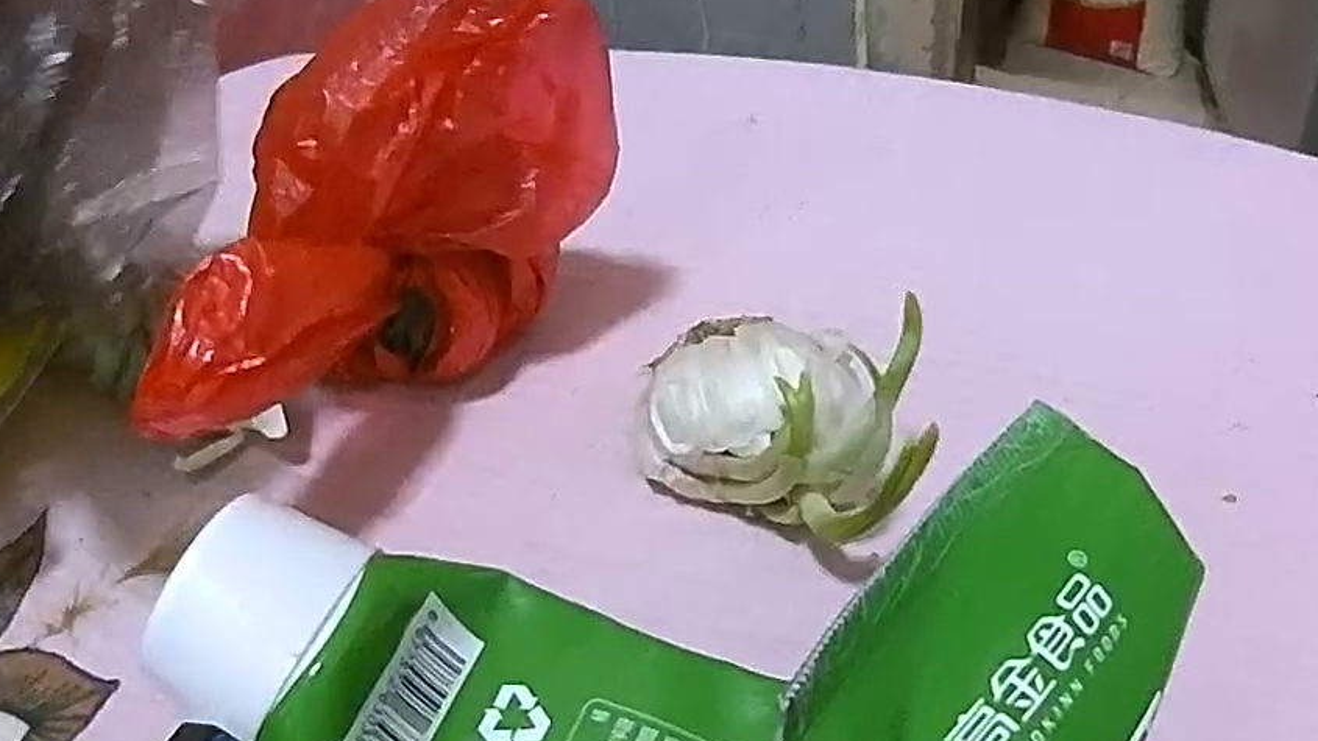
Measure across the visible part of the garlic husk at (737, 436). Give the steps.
Physical span ≈ 4.0 cm
Edges: (640, 448), (897, 419)
Span in the image = √((897 − 640)² + (448 − 419)²) = 259 px
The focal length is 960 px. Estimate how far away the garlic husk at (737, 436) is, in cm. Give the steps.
Depth = focal length × physical span ÷ span in the image = 960 × 4.0 ÷ 259 = 14.8 cm
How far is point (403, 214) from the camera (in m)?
0.142
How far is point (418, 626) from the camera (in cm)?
10.3
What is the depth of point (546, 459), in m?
0.160
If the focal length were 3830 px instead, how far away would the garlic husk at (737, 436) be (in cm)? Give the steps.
Depth = focal length × physical span ÷ span in the image = 3830 × 4.0 ÷ 259 = 59.2 cm
